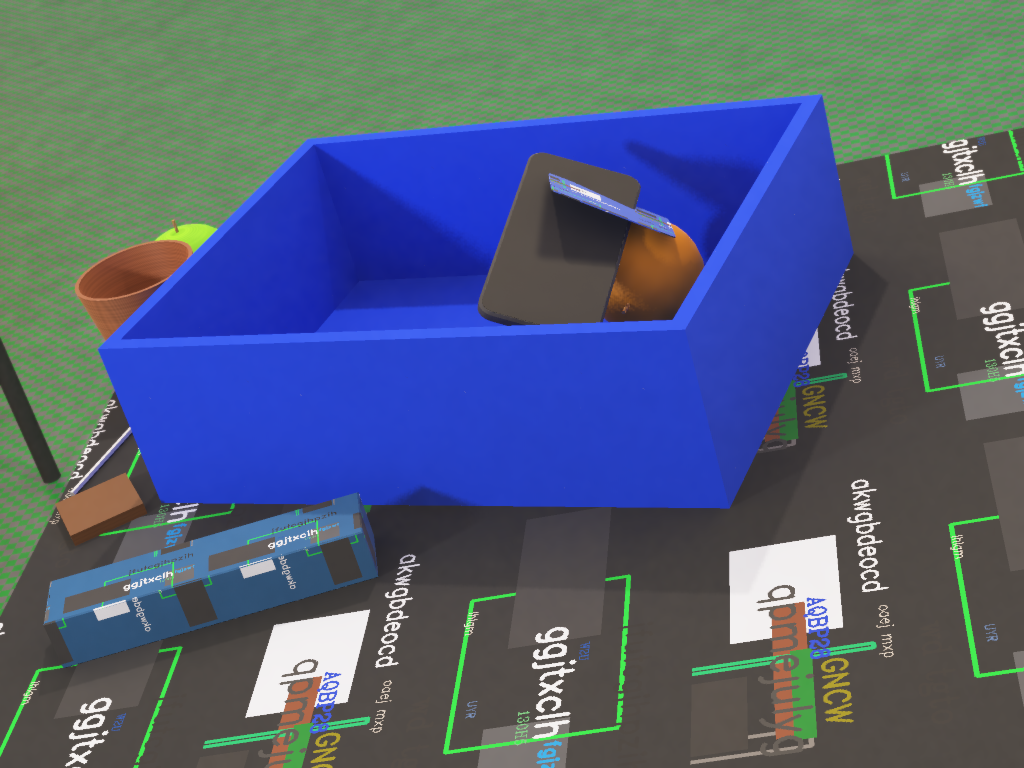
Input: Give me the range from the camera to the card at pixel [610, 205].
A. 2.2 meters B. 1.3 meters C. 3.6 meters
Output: B. 1.3 meters
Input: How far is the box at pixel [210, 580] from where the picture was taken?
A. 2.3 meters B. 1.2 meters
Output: B. 1.2 meters
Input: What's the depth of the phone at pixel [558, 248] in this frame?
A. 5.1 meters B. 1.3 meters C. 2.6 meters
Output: B. 1.3 meters
